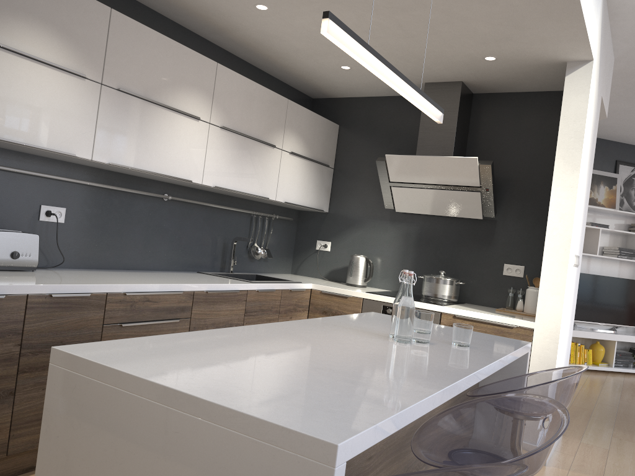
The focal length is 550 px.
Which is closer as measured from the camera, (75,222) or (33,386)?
(33,386)

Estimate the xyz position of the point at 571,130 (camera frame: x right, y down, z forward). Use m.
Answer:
(1.58, -0.67, 3.41)

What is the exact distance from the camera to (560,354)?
3.49 m

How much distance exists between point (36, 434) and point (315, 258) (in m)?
2.93

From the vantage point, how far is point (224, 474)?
1039 mm

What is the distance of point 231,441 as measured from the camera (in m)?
1.04

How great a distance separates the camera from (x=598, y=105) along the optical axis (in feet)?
12.8

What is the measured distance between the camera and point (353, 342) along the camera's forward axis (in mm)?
1915

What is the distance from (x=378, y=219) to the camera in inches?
185

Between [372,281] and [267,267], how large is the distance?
915 mm

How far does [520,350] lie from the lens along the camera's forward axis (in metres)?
2.28

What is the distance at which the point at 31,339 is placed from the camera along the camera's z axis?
2355 mm

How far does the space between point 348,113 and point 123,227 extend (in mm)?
2349

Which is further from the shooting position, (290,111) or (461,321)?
(290,111)

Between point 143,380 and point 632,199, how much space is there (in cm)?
775

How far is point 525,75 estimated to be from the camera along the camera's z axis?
380 centimetres

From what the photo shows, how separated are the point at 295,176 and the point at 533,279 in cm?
197

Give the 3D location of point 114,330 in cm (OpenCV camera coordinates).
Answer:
(-101, 46, 272)

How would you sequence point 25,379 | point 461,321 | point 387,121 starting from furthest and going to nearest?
point 387,121, point 461,321, point 25,379

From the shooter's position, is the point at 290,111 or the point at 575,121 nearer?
the point at 575,121

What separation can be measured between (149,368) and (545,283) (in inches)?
111

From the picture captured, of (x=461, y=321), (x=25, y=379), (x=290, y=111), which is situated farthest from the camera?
(x=290, y=111)

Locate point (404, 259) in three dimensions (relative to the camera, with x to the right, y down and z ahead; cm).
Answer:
(72, 18, 455)
